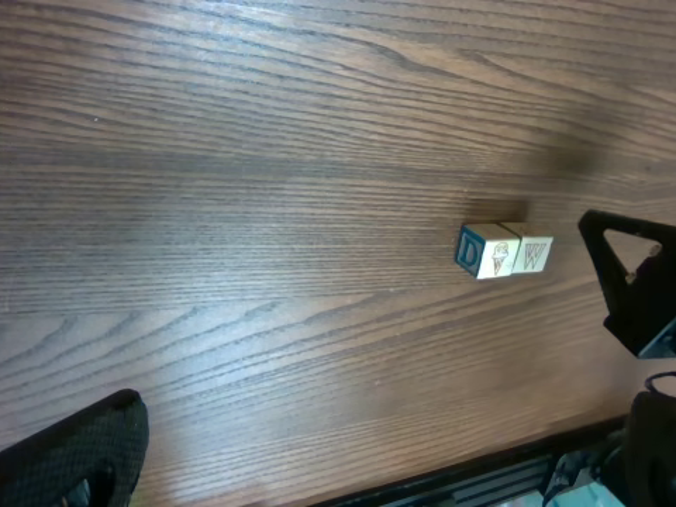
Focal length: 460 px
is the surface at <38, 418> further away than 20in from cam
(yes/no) No.
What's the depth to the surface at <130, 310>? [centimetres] 26.5cm.
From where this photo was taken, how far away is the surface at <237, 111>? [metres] 0.241m.
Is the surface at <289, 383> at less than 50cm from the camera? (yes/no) Yes.
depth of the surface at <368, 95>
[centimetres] 26.0cm.
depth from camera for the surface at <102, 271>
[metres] 0.251m.
